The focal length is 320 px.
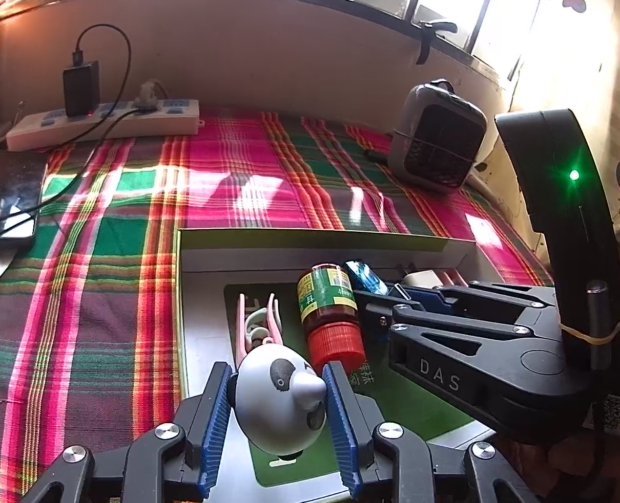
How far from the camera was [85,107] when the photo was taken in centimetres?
28.3

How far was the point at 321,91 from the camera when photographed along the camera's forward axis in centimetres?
46.4

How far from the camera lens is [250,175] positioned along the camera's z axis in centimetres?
29.3

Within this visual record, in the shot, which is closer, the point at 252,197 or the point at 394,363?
the point at 394,363

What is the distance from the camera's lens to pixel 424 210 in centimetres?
34.8

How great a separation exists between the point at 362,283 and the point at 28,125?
1.371 ft

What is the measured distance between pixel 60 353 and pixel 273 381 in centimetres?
12.0

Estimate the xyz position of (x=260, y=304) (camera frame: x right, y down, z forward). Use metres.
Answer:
(-0.029, 0.031, 0.183)

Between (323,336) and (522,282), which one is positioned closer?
(323,336)

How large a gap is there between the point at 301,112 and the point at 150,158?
0.927ft

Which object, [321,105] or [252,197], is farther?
[321,105]

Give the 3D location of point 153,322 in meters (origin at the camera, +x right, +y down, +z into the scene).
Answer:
(-0.085, 0.038, 0.154)

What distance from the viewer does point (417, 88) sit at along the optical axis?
1.090ft

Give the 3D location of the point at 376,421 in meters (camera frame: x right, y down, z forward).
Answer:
(0.021, 0.048, 0.080)

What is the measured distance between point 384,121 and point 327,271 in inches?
17.38

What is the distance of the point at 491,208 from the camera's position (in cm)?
45.5

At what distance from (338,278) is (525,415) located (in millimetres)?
121

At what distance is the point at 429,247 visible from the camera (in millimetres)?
238

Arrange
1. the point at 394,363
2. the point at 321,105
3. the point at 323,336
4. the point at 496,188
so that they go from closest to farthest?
the point at 394,363
the point at 323,336
the point at 321,105
the point at 496,188

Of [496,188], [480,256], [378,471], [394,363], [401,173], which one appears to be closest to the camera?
[378,471]

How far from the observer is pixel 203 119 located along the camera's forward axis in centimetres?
38.3

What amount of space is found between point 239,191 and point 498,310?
0.711 ft

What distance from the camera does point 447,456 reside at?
0.216ft
